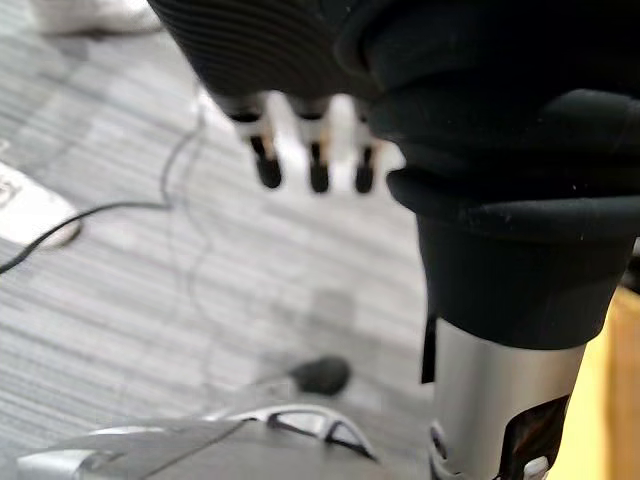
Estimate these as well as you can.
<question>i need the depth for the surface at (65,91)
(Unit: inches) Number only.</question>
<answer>21.9</answer>
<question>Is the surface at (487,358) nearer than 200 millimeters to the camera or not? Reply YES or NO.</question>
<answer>YES.</answer>
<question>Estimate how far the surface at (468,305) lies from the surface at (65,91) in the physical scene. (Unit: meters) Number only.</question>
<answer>0.774</answer>
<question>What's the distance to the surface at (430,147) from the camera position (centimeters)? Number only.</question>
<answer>6.8</answer>
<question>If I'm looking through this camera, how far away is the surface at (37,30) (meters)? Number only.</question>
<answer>0.575</answer>
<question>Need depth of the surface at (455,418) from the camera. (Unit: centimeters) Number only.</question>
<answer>8.8</answer>
